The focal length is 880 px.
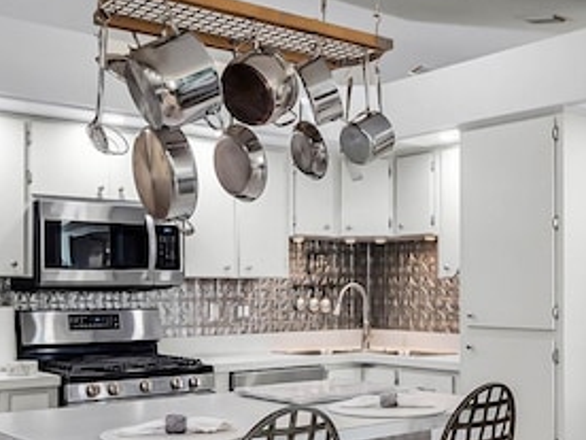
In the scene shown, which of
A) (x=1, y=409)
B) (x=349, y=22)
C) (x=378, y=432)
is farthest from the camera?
(x=349, y=22)

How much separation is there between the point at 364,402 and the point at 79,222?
212 centimetres

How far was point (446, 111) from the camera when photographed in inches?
181

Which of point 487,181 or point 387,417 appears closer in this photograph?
point 387,417

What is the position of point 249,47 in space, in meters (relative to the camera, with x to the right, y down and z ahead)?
(-0.13, -0.53, 2.77)

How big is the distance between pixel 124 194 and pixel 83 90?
68 cm

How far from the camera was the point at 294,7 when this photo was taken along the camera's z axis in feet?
15.4

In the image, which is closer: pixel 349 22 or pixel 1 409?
pixel 1 409

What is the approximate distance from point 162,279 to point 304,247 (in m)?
1.31

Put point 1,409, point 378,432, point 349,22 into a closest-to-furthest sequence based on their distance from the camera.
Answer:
1. point 378,432
2. point 1,409
3. point 349,22

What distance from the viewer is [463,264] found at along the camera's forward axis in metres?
4.56

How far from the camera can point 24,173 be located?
14.5ft

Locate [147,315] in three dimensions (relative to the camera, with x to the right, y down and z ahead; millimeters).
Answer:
(-824, 547, 4979)

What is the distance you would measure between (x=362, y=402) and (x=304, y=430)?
88 centimetres

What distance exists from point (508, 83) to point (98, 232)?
221cm

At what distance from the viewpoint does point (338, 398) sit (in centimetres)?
311

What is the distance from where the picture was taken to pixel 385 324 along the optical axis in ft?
19.9

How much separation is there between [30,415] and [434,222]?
3.03 meters

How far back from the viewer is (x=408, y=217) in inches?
215

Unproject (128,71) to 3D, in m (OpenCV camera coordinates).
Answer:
(-0.46, -0.41, 2.50)

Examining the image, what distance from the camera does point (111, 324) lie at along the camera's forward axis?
15.8ft

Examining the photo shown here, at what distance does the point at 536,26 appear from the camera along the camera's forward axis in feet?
16.6

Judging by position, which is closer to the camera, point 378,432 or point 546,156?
point 378,432
